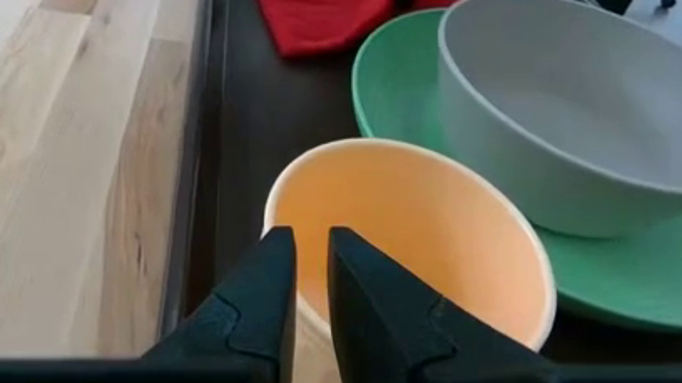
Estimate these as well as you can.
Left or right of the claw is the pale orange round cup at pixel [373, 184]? Looks like right.
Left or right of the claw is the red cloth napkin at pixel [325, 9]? Looks like right.
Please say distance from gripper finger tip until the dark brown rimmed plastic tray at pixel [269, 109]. The dark brown rimmed plastic tray at pixel [269, 109] is 23.7 centimetres away.
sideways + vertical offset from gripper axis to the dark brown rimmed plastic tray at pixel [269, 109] In the gripper frame, pointing the fingers straight at the dark brown rimmed plastic tray at pixel [269, 109] calls for a shift of 1.0 centimetres left and 3.0 centimetres down.
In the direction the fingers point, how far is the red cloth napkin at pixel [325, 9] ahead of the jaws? Approximately 34.8 centimetres.
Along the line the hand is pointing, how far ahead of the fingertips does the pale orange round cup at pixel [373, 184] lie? Around 8.1 centimetres forward.
